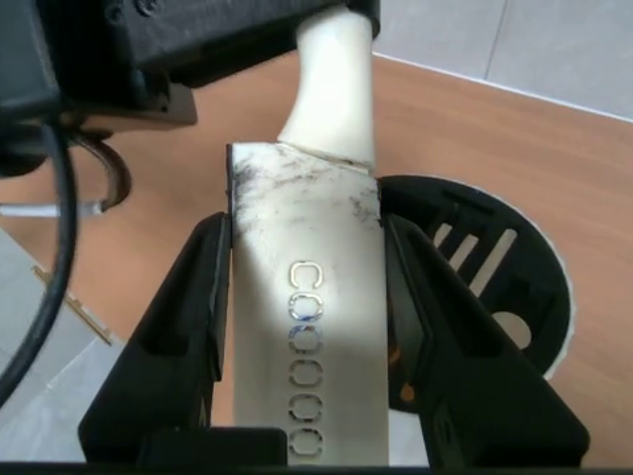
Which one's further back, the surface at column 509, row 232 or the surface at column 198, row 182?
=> surface at column 198, row 182
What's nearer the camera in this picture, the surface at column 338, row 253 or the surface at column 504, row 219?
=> surface at column 338, row 253
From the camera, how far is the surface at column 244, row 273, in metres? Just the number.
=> 0.114
